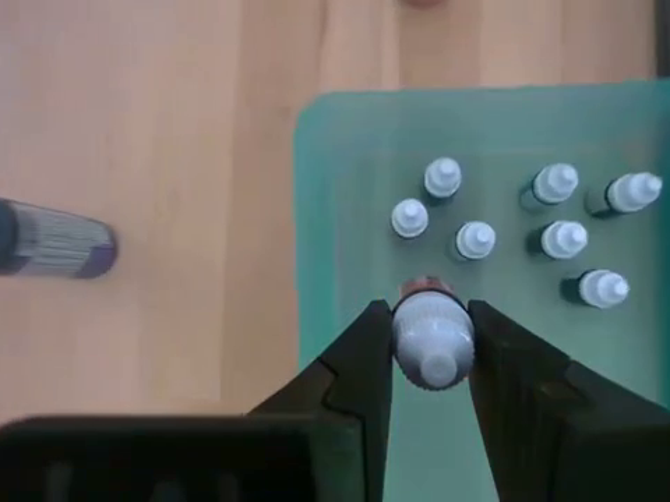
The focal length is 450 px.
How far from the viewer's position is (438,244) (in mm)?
246

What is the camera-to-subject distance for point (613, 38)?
0.24m

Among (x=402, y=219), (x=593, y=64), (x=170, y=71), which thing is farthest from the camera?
(x=170, y=71)

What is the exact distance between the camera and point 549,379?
0.06 meters

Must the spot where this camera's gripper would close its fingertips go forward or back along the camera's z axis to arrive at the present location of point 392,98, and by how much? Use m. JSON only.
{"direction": "forward", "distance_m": 0.084}

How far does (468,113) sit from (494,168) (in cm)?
5.3

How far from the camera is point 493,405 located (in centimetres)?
8.0

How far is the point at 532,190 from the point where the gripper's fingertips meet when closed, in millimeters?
145

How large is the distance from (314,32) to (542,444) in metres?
0.26

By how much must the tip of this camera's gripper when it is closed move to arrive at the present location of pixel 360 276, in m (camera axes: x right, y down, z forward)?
(-0.005, -0.004, 0.142)

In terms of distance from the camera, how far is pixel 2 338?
27.3 centimetres

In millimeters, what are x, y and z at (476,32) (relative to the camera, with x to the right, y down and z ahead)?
(81, -125, 252)

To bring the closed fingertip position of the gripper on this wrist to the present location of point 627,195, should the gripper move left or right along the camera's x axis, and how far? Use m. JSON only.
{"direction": "right", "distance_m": 0.116}

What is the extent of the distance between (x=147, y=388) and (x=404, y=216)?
6.78 inches

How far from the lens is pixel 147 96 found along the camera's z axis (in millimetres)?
274

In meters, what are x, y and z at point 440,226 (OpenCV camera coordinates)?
(0.059, -0.014, 0.247)

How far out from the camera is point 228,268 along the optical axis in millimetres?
260

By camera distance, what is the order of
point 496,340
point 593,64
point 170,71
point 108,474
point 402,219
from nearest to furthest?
point 108,474
point 496,340
point 402,219
point 593,64
point 170,71

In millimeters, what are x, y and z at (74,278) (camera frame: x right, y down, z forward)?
(-144, 15, 265)

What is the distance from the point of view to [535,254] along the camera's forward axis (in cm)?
23.8

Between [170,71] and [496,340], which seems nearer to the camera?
[496,340]

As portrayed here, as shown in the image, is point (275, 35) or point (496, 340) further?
point (275, 35)

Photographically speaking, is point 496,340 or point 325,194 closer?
point 496,340

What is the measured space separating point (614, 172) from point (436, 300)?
20.4cm

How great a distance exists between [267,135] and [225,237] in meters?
0.06

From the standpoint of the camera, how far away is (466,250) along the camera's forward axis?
0.21m

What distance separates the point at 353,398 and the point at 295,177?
0.679ft
